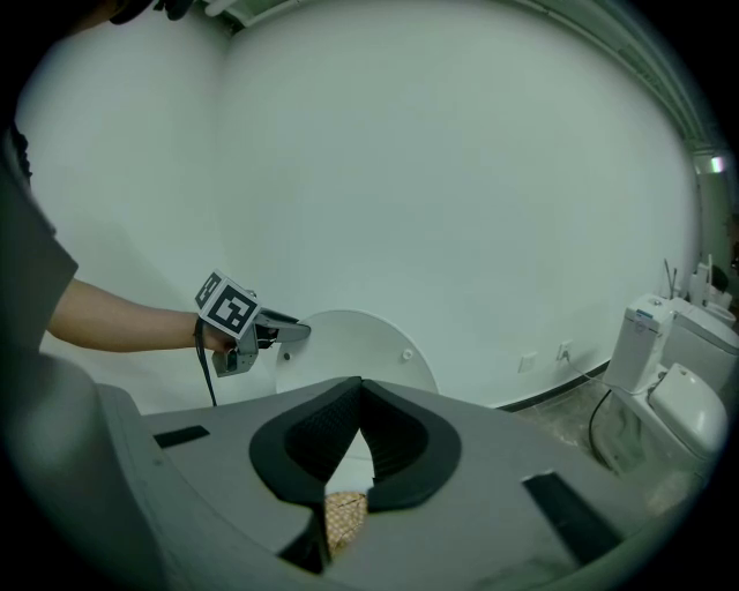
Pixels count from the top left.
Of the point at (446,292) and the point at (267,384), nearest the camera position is the point at (446,292).
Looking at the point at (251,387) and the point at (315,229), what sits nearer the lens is the point at (315,229).
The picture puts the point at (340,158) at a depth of 0.48 m.
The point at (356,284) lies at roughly 0.59 m from the camera.
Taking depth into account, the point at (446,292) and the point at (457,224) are 0.22 m apart.
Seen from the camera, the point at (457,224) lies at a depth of 0.49 m.
